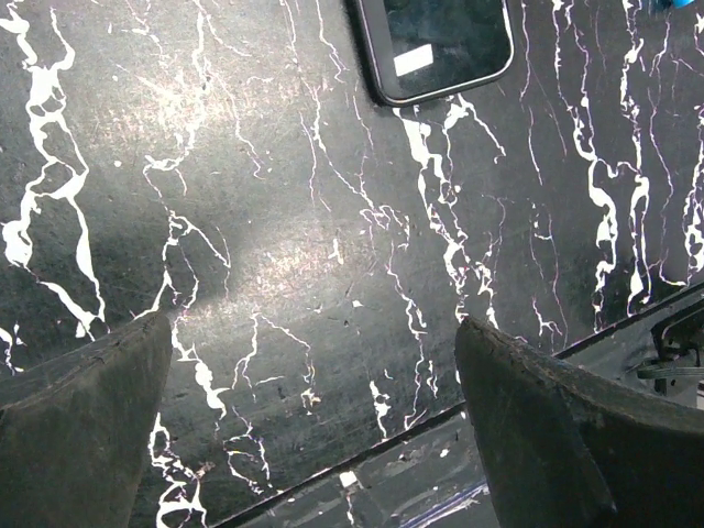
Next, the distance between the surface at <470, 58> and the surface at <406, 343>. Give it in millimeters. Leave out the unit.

176

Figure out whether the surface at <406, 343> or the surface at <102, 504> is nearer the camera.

surface at <102, 504>

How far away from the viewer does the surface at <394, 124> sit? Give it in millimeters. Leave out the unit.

282

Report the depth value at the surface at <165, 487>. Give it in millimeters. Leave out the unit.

252

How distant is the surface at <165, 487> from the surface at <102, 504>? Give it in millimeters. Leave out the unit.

176

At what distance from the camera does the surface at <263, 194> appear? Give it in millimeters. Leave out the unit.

253

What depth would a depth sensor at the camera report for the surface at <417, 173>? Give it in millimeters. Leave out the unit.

294

